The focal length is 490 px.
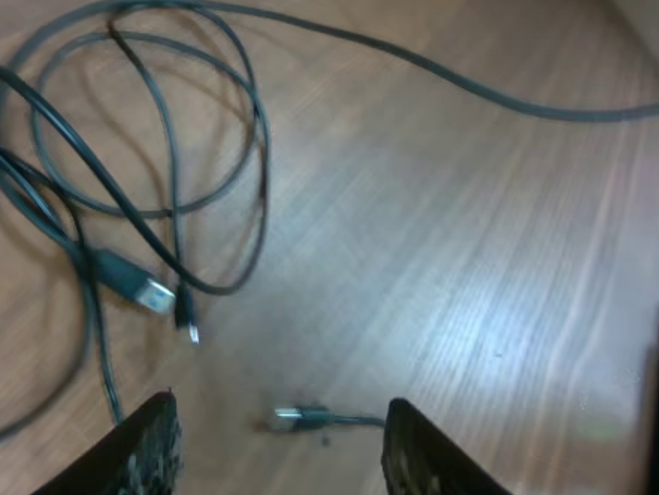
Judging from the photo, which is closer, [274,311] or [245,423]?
[245,423]

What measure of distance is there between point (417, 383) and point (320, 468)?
0.082 m

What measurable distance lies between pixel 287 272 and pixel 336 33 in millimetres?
189

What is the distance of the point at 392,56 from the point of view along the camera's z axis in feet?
1.234

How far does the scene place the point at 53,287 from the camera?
196mm

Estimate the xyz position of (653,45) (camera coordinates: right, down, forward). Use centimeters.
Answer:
(45.0, -28.1, 70.9)

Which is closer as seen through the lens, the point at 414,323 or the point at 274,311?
the point at 274,311

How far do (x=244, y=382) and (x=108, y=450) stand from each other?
0.170 m

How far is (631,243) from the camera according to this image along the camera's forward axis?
497 mm

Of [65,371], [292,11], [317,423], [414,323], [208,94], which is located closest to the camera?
[65,371]

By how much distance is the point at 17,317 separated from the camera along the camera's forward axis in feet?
0.607

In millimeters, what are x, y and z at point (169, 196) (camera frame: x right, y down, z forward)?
(-81, -26, 238)

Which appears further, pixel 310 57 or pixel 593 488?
pixel 593 488

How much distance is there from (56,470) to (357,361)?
156 mm

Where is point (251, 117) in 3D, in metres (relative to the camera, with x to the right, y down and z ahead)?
(-0.046, -0.077, 0.282)

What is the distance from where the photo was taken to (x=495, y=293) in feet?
1.172

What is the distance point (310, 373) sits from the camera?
0.831 feet

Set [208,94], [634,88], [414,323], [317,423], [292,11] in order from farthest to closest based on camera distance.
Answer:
[634,88] > [292,11] > [414,323] > [208,94] > [317,423]

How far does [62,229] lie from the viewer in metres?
0.204

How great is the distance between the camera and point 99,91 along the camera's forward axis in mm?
233

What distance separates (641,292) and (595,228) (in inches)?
3.11

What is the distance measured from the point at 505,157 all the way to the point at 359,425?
26.7 centimetres

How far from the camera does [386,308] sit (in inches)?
11.62
